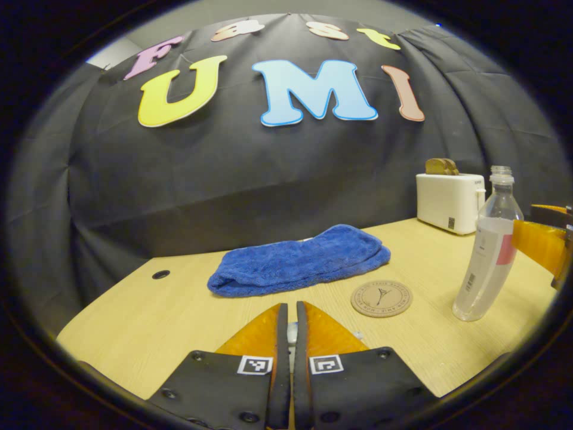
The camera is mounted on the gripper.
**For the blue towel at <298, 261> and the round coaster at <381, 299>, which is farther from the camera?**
blue towel

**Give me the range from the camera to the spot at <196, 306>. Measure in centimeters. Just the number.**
29

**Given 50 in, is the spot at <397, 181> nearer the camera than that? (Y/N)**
Y

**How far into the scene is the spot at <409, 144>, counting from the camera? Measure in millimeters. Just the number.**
542

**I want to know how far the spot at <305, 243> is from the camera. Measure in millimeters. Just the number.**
468

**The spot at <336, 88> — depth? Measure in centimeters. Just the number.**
50

